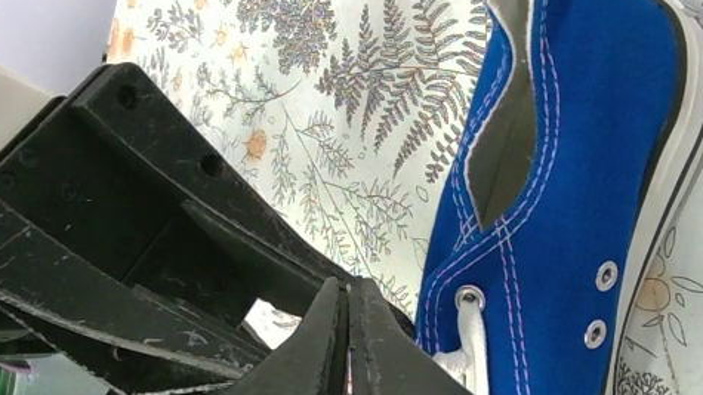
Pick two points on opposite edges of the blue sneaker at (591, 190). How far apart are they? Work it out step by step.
Real size ≈ 7.2 cm
Edge pixels: (454, 162), (675, 208)
Size in the image = √((675 - 454)² + (208 - 162)²) = 226 px
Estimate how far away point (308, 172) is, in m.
0.353
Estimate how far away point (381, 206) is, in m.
0.309
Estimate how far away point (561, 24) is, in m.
0.161
